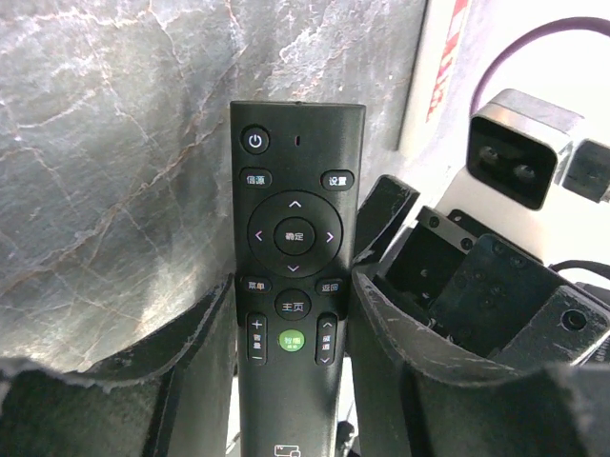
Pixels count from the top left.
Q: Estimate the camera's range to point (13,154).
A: 3.3 inches.
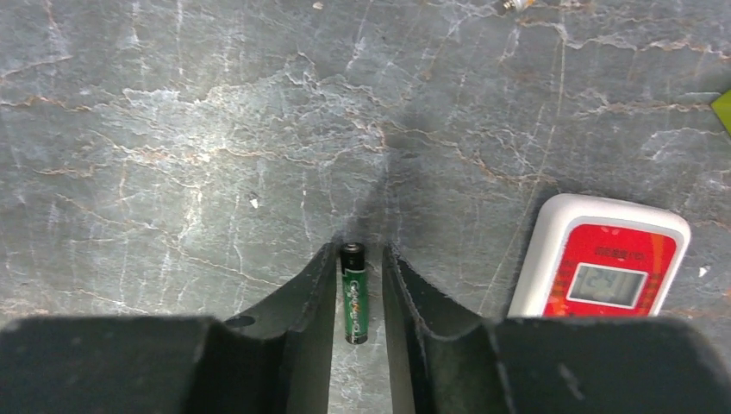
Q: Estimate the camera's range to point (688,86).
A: 5.3 inches.
